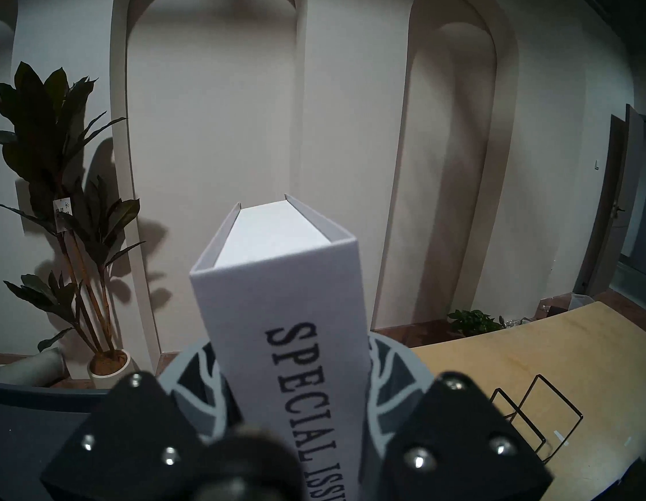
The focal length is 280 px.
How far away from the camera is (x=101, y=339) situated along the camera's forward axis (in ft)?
4.067

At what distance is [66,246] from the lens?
99.6cm

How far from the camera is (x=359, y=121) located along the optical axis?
50.69 inches

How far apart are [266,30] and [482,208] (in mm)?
1660

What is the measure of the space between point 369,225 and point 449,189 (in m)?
0.696

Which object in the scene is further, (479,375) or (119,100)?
(119,100)

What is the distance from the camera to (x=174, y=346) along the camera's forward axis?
1628mm

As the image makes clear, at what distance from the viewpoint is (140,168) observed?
1.231 m

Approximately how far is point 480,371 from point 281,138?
127.4 cm

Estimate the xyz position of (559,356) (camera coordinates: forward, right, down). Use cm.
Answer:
(69.9, 67.3, 29.6)

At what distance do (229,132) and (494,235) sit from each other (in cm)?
171.0

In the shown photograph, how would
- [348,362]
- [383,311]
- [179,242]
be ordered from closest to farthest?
1. [348,362]
2. [179,242]
3. [383,311]

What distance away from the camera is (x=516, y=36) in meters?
1.358

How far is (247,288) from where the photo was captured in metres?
0.075

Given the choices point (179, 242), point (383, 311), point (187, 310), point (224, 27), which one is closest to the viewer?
point (224, 27)

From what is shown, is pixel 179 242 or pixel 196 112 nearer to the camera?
pixel 196 112

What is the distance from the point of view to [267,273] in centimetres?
7.5

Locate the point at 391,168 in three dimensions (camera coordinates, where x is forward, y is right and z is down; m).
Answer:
(1.419, 0.352, -0.416)

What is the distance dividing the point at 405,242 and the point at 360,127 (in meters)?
0.840

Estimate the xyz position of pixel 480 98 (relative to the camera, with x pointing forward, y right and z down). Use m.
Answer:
(1.643, 1.005, -0.950)

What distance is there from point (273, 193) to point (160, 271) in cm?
75.9

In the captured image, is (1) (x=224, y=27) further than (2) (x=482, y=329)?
No

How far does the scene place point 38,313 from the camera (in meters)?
1.149
